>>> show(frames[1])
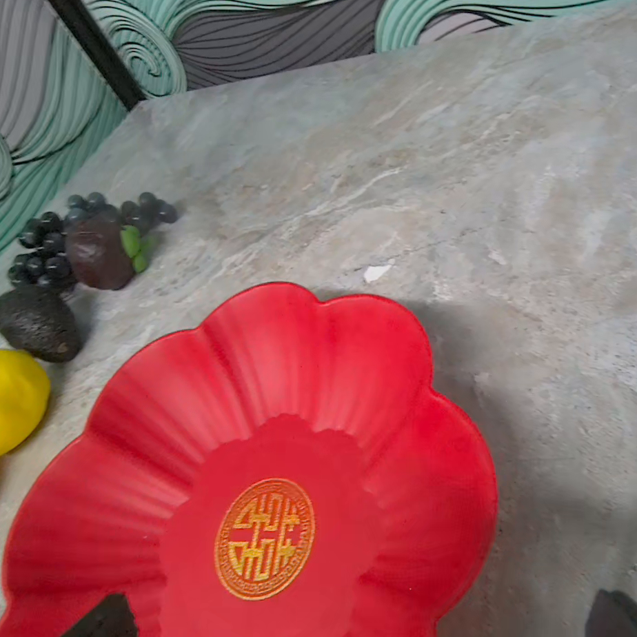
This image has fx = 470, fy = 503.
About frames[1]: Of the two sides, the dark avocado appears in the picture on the left.
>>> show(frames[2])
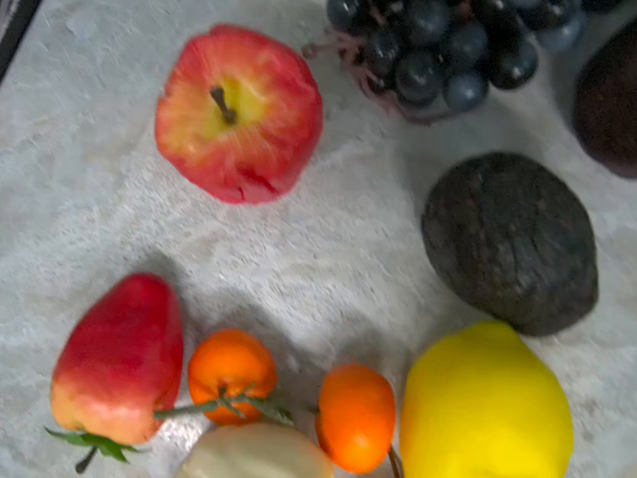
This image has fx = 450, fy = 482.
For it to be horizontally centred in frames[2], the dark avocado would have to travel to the left.
